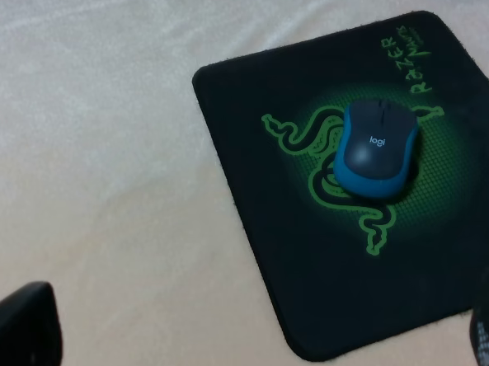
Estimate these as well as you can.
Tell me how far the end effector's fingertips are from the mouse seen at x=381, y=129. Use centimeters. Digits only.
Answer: 28.2
